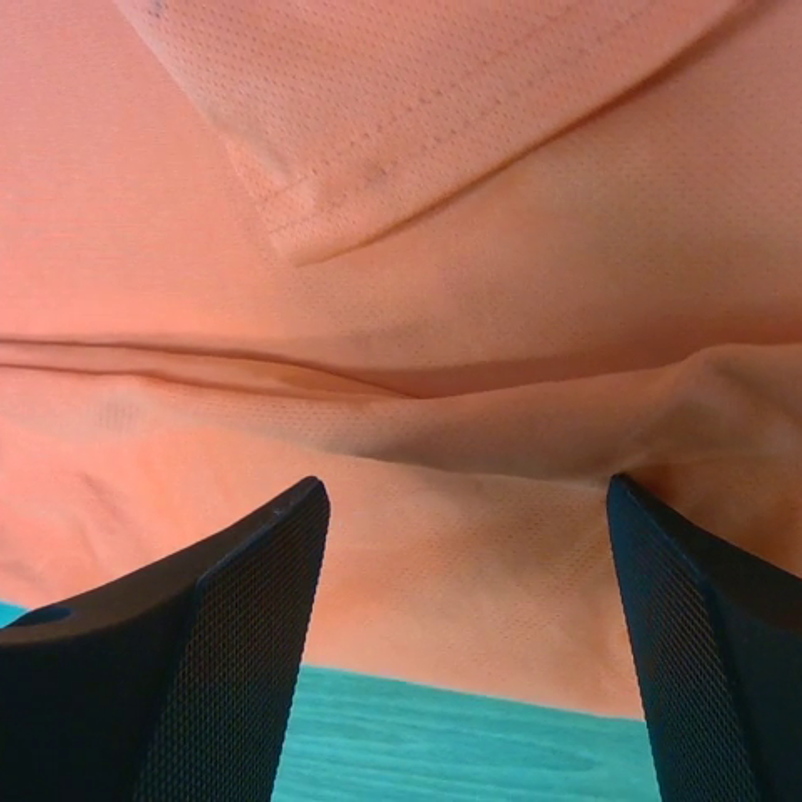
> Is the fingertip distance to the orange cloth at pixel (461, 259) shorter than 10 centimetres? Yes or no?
Yes
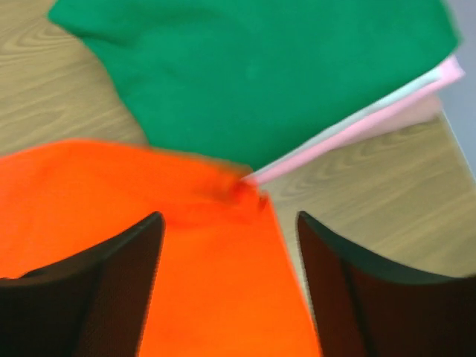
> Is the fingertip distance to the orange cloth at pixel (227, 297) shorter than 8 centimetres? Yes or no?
No
